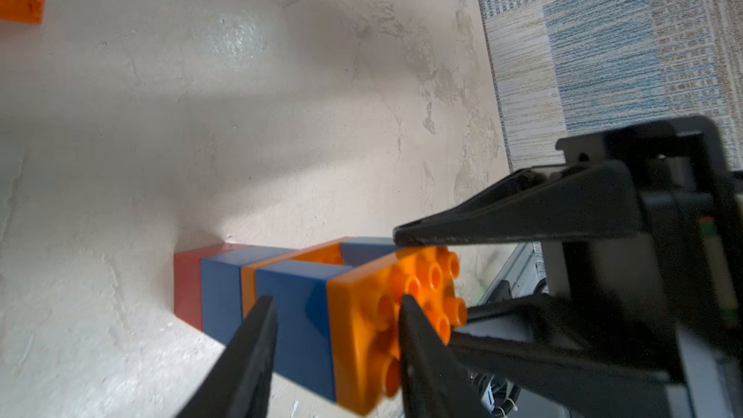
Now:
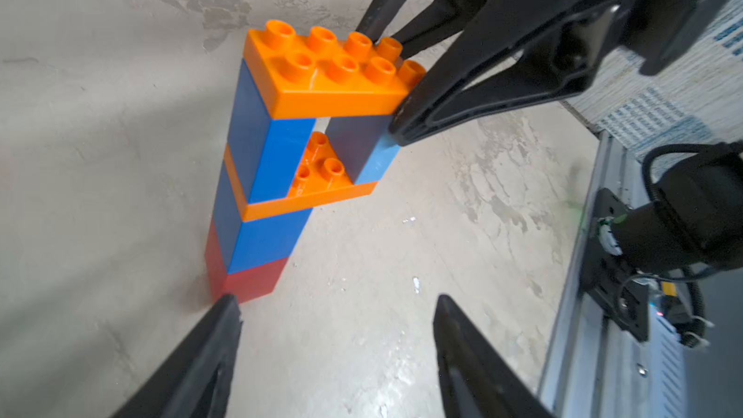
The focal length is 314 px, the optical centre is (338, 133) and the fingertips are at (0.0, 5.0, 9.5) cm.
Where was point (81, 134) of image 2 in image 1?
[140, 45]
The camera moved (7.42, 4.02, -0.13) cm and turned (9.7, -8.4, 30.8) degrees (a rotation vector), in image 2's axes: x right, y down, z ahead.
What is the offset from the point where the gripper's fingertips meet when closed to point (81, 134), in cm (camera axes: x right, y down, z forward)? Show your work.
Same point in image 1: (140, 45)
Lens distortion: small
Corrected for the turn = (140, 45) rotated by (-9.7, 8.4, -30.8) degrees = (196, 194)
Shift in x = 196 - 81 = 115 px
Pixels from centre = 196 - 338 = -142 px
Depth = (focal length * move right - pixels from centre * move ahead) / shift = (314 * 7.42 - (-142) * (-0.13)) / 115 = (2329.88 - 18.46) / 115 = 2311.42 / 115 = 20.1 cm
Right of the camera = (x - centre x) * depth / focal length = (81 - 338) * 20.1 / 314 = -16.5 cm
Down from the camera = (y - centre y) * depth / focal length = (134 - 133) * 20.1 / 314 = 0.1 cm
Offset = (right, down, depth) - fingertips = (-16.5, 0.1, 20.1) - (0.0, 5.0, 9.5) = (-16.5, -4.9, 10.6) cm
Between the fingers? no
